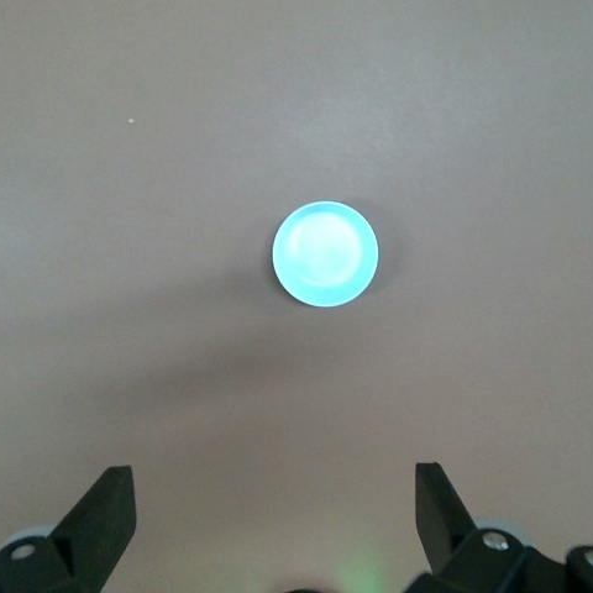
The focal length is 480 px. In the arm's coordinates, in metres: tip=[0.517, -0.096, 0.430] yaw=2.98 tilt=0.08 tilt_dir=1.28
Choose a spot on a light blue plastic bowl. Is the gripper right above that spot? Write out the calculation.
Light blue plastic bowl: pixel (324, 253)
Going straight down, the gripper lands at: (298, 279)
Error right in the picture ≈ 0.032 m
Error up in the picture ≈ 0.029 m
Picture right, in the arm's axes = (cos(yaw), sin(yaw)) = (cos(2.98), sin(2.98)) = (-0.987, 0.161)
Picture up, in the arm's axes = (-sin(yaw), cos(yaw)) = (-0.161, -0.987)
Move = error right × picture right + error up × picture up = 0.032 × (-0.987, 0.161) + 0.029 × (-0.161, -0.987) = (-0.036, -0.023) m
New position = tip + move = (0.517, -0.096) + (-0.036, -0.023) = (0.481, -0.119) m
Length of the move = √((-0.036)² + (-0.023)²) = 0.043 m
Lined up (within 0.02 m)? 0.043 ≥ 0.02, so no
